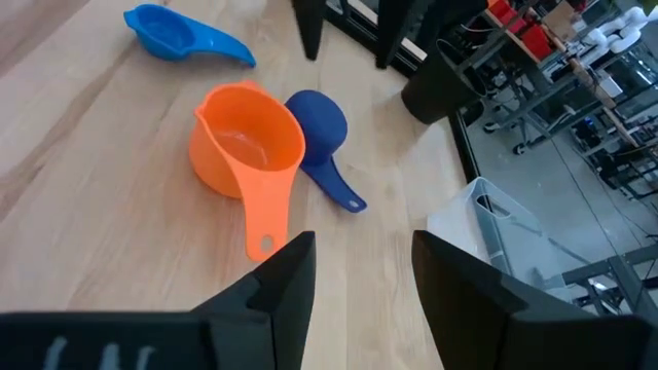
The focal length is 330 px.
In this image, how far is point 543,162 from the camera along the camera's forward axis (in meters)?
3.959

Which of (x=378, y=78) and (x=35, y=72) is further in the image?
(x=378, y=78)

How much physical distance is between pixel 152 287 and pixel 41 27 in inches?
8.26

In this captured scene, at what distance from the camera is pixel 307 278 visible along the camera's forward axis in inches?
3.45

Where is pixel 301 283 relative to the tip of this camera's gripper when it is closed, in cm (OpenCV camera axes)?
(-1.8, 0.5, -2.9)

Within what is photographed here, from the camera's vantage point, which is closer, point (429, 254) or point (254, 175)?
point (429, 254)

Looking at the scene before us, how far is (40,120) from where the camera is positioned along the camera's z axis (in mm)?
209

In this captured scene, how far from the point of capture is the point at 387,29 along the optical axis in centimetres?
27.6

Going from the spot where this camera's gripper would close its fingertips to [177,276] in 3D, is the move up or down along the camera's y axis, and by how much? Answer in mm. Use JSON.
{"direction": "down", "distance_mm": 38}

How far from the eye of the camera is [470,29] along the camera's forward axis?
327.1 centimetres

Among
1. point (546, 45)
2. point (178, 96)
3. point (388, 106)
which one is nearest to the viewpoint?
point (178, 96)

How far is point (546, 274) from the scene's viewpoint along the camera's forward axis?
0.397 meters

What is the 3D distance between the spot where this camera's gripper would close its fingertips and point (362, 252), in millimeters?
215

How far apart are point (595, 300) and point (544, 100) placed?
1857 mm

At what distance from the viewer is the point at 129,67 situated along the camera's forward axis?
0.269m

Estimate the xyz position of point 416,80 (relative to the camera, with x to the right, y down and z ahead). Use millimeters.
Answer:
(136, -169, 526)

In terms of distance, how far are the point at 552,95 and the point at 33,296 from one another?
392.2cm

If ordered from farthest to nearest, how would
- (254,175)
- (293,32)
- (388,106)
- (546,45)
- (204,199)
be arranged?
(546,45) > (388,106) > (293,32) > (204,199) > (254,175)

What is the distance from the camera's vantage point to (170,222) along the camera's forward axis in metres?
0.225

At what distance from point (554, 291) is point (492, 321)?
0.404 m

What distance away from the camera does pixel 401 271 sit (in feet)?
1.105

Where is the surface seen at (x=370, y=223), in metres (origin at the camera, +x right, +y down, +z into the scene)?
(0.041, 0.037, 0.347)

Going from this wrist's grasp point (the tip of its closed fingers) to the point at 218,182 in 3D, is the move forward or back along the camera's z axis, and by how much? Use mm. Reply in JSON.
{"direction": "forward", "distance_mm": 132}

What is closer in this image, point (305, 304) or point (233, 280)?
point (305, 304)

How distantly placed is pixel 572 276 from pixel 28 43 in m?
2.788

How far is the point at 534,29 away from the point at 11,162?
3.564 m

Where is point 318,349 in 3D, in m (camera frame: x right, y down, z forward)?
(-0.009, 0.118, 0.241)
